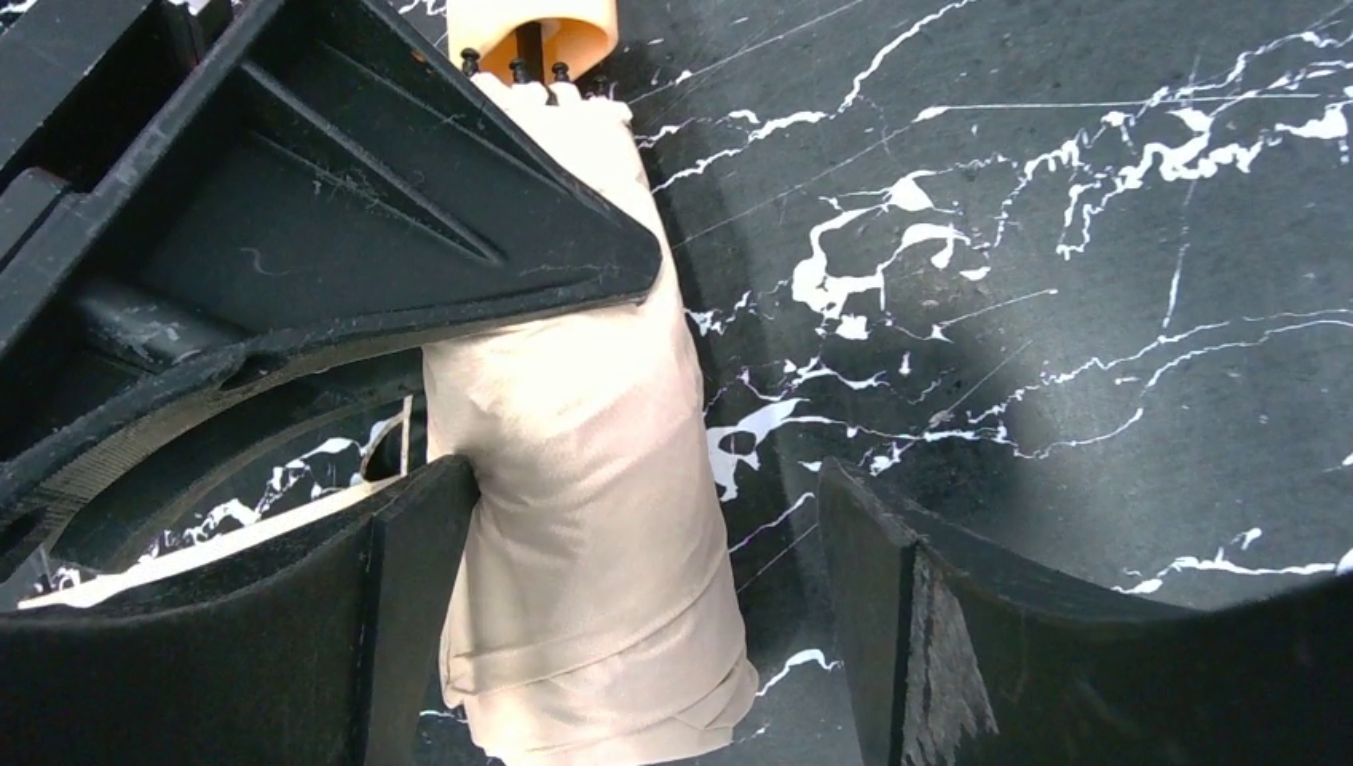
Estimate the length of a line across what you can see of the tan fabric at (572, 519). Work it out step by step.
Physical span ≈ 5.3 cm
Opposite edges: (469, 539), (715, 493)
Apparent span = √((715 − 469)² + (539 − 493)²) = 250 px
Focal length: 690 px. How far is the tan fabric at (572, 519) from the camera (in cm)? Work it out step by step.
Distance from the camera = focal length × physical span ÷ apparent span = 690 × 5.3 ÷ 250 = 14.6 cm
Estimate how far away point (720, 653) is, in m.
0.148
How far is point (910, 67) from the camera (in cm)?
16.4
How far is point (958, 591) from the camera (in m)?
0.077
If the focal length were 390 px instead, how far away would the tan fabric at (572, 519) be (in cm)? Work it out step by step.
Distance from the camera = focal length × physical span ÷ apparent span = 390 × 5.3 ÷ 250 = 8.3 cm
